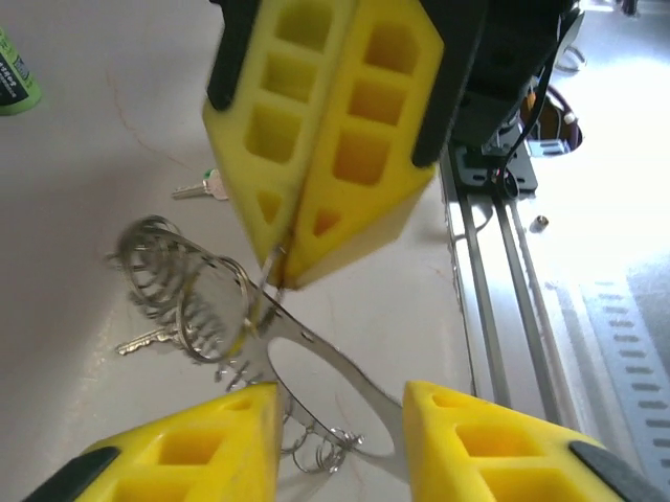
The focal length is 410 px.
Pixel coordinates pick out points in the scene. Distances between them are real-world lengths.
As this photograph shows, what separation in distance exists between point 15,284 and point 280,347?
7.40 inches

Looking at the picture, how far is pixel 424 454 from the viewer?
0.08 metres

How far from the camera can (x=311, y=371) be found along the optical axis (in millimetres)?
257

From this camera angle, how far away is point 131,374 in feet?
0.82

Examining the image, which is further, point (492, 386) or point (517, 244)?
point (517, 244)

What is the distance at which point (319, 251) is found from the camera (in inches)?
3.26

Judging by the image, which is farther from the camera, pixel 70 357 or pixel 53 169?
pixel 53 169

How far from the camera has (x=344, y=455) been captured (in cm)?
23.1

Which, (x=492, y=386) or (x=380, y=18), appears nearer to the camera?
(x=380, y=18)

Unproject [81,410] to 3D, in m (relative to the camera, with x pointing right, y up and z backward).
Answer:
(-0.147, -0.093, -0.236)

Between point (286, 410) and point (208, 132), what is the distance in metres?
0.20

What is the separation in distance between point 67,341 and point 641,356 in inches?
14.82

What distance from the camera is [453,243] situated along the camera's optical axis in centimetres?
32.0

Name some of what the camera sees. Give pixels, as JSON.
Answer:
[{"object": "keyring", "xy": [183, 301]}]

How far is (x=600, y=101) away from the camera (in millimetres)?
436

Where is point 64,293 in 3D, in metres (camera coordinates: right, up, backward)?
(-0.184, -0.029, -0.277)

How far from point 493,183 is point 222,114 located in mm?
310

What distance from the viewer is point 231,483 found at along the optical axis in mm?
60
